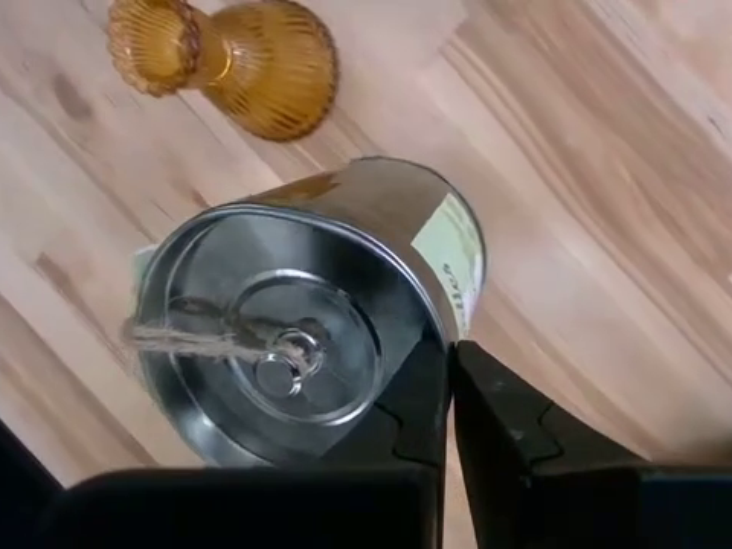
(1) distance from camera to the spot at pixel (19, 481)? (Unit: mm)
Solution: approximately 425 mm
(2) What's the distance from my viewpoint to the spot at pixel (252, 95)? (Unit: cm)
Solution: approximately 21.7 cm
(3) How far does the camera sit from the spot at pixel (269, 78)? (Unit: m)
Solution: approximately 0.216 m
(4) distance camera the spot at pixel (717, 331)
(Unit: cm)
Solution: approximately 21.1 cm
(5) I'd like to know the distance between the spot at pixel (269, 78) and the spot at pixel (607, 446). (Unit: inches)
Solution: approximately 7.9 in
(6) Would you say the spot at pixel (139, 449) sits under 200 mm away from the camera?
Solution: no
